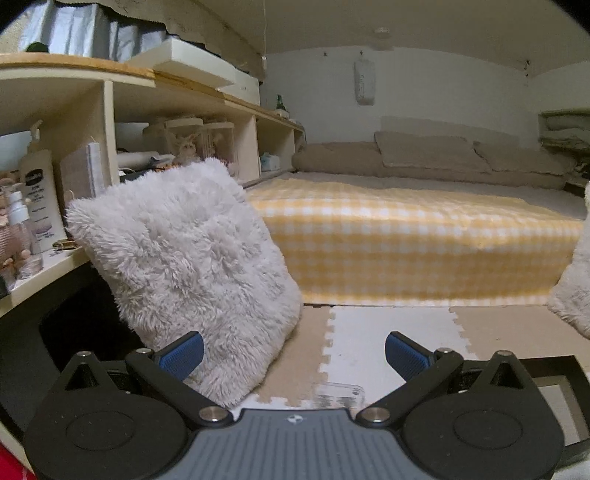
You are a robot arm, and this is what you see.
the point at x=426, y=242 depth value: 20.1 inches
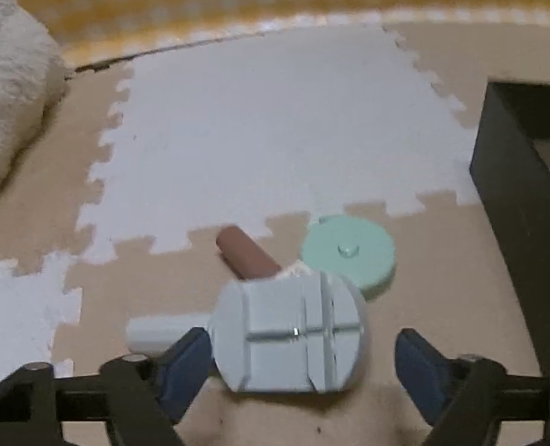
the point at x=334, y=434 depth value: 6.8 inches
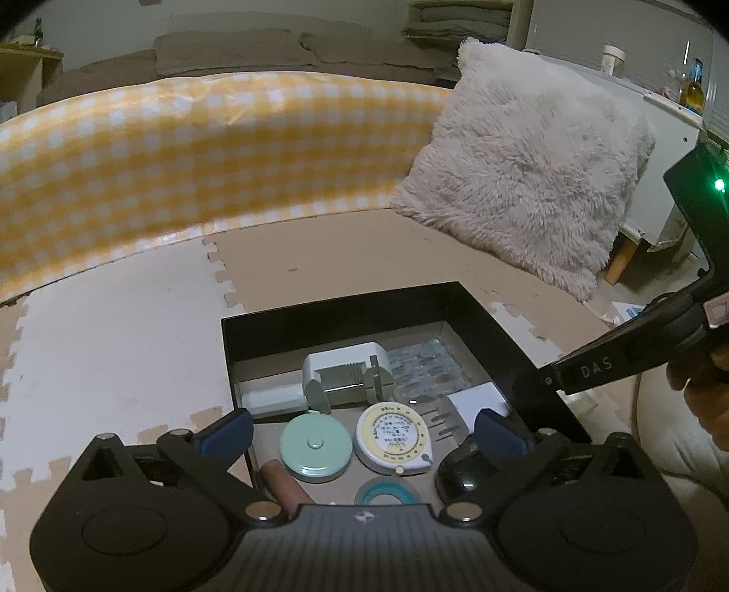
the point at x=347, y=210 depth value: 20.9 inches
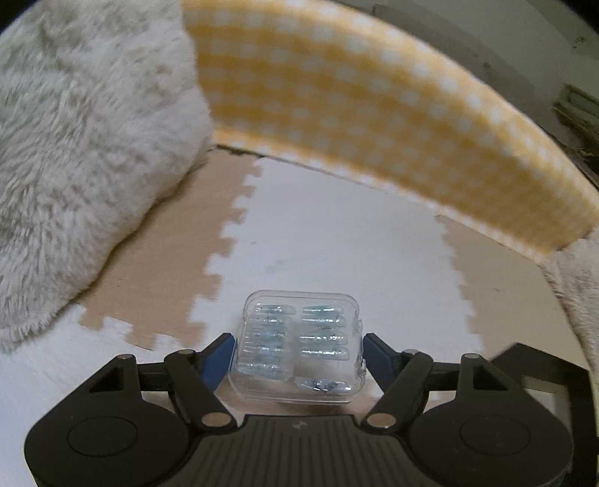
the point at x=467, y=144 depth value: 11.5 inches
